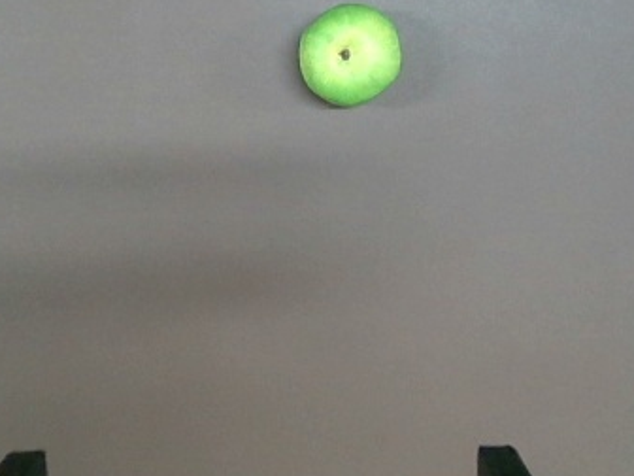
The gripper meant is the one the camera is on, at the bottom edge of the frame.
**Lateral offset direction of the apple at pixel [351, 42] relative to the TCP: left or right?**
Going by the photo, right.

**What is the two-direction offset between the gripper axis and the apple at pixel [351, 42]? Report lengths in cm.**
The gripper should go 4.4 cm to the right and 12.8 cm up.

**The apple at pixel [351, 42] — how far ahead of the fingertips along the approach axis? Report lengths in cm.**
The apple at pixel [351, 42]: 38.8 cm.

